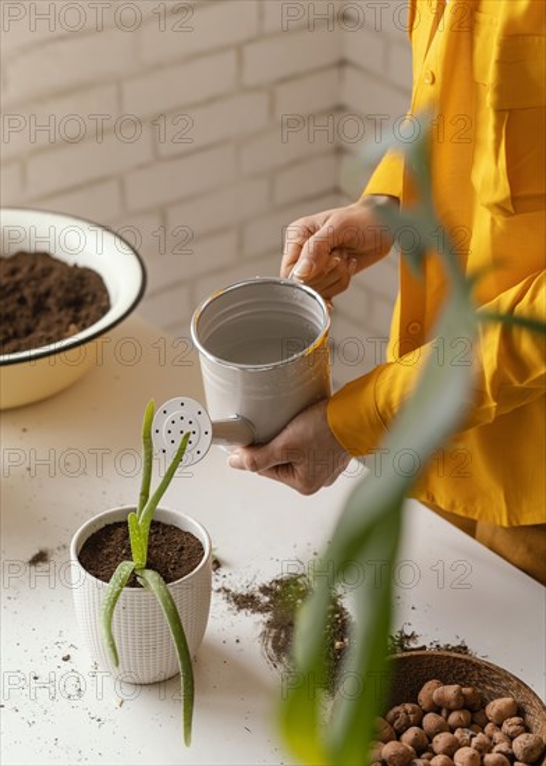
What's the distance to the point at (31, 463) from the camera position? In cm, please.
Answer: It's 198.4 centimetres away.
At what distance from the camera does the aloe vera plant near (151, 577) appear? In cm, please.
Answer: The depth is 157.1 centimetres.
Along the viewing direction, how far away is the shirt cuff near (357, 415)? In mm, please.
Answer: 1719 millimetres, roughly.
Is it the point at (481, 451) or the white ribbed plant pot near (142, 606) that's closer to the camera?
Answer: It looks like the white ribbed plant pot near (142, 606) is nearer.
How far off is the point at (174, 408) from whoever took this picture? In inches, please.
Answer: 64.5 inches or so.
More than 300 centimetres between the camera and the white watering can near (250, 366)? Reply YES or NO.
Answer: NO
